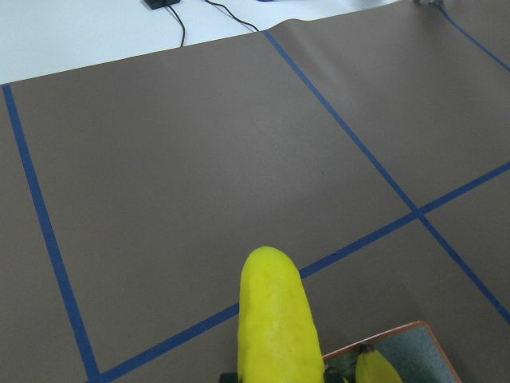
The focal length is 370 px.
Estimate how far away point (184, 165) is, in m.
0.464
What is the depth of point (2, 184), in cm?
41.5
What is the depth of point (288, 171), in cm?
48.2
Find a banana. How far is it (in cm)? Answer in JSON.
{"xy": [279, 351], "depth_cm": 15.3}
